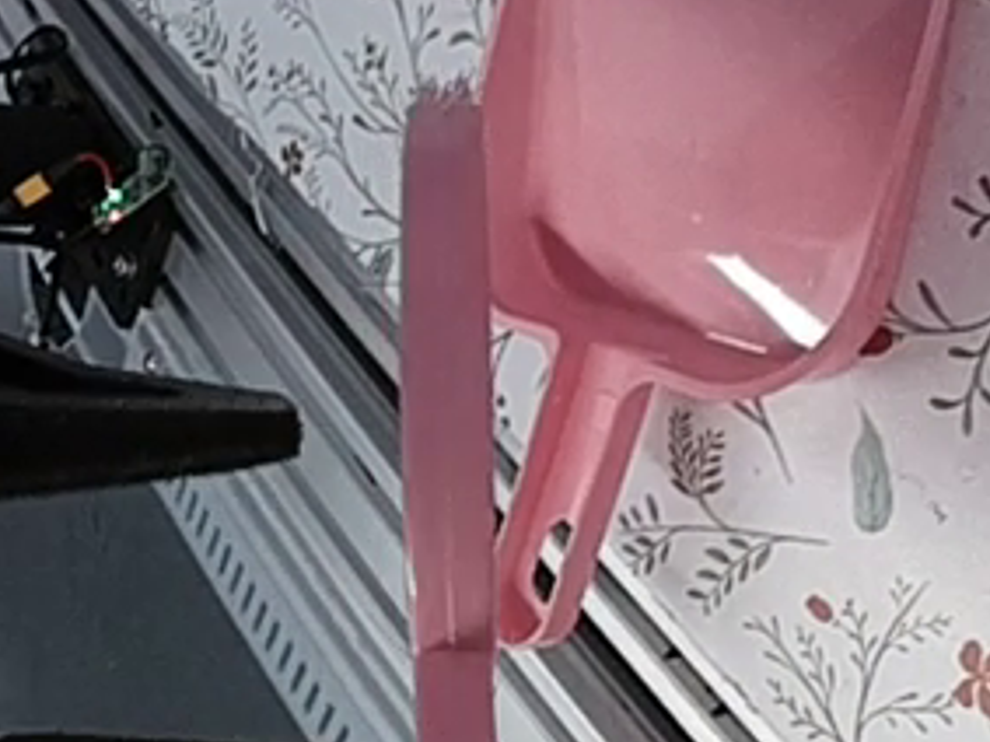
The handle near (596, 393) is roughly 2.5 cm across.
Judging from the image, the handle near (596, 393) is about 7.9 cm long.
The distance from the camera to the pink dustpan near (711, 78) is 30.7 cm.
